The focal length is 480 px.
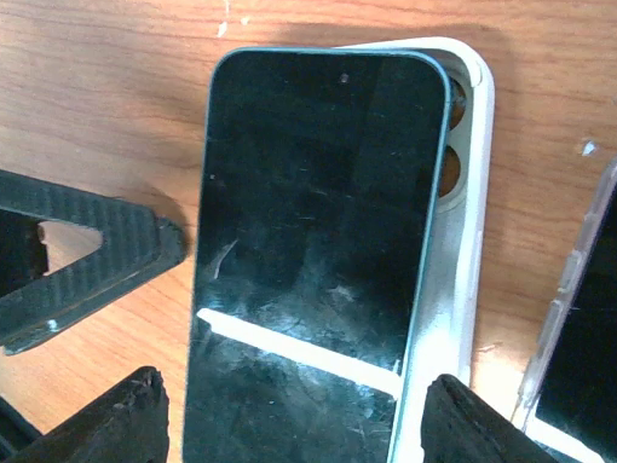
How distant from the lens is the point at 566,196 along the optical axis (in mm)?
119

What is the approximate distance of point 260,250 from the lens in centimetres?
14.1

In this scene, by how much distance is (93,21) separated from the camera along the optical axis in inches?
7.96

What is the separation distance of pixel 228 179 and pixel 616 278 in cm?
10.5

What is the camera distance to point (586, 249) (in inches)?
4.51

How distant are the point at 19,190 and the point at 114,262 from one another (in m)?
0.03

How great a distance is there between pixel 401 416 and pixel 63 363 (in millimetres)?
180

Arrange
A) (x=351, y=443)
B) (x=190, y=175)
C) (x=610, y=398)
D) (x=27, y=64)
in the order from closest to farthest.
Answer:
(x=610, y=398) → (x=351, y=443) → (x=190, y=175) → (x=27, y=64)

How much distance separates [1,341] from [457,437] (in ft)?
0.36

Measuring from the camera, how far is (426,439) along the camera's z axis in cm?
9.3

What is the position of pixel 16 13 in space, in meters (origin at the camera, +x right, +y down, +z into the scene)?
(-0.148, -0.110, 0.231)

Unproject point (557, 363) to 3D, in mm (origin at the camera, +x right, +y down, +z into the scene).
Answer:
(62, 33, 119)

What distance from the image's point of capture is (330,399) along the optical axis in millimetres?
136

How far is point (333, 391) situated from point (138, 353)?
105 mm

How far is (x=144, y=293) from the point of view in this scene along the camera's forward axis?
197 mm

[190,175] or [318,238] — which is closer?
[318,238]

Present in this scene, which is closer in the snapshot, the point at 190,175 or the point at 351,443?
the point at 351,443

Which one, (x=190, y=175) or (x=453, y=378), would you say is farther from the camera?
(x=190, y=175)

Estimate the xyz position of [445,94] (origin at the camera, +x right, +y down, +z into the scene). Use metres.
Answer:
(0.033, -0.033, 0.116)

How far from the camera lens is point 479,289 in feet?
0.43

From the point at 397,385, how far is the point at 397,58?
3.35 inches

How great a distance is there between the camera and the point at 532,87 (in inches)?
4.76

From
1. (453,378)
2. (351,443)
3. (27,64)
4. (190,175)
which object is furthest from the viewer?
(27,64)
